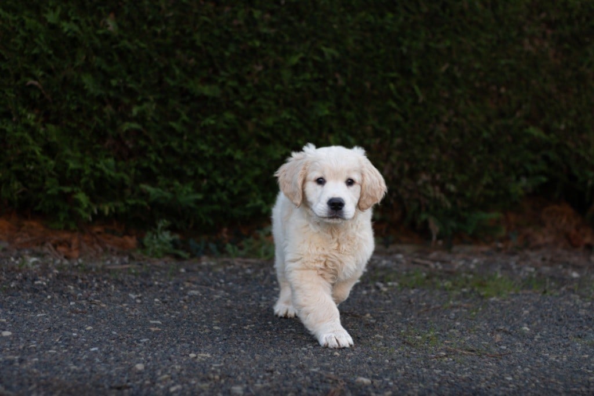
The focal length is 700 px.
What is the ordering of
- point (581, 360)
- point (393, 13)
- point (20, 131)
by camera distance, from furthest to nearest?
point (393, 13)
point (20, 131)
point (581, 360)

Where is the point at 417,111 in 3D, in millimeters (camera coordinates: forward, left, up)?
(7383, -1278, 910)

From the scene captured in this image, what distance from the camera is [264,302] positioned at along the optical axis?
5.39 meters

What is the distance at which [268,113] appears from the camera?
6930mm

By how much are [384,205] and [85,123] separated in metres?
3.29

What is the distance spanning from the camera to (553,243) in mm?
8211

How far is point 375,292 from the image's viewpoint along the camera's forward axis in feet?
19.2

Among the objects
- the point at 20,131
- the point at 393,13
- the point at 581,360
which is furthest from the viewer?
the point at 393,13

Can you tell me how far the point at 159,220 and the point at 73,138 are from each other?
112 centimetres

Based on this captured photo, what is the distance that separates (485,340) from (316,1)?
390 centimetres

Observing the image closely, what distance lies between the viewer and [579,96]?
7.86 m

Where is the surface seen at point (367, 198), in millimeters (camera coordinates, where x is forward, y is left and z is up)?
(4457, -450, -2)

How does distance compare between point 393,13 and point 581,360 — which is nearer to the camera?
point 581,360

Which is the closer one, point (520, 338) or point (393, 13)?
point (520, 338)

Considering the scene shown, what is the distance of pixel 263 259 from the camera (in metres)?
6.86

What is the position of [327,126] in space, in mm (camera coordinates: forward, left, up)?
(7141, -311, 726)

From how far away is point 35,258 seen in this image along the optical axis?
19.8 ft

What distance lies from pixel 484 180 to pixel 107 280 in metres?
4.21

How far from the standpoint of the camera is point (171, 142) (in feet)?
21.6

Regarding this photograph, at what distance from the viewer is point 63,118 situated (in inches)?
248

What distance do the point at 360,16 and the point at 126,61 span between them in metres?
2.39

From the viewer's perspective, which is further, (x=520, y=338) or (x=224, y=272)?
(x=224, y=272)

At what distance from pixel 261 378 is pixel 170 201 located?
3.60m
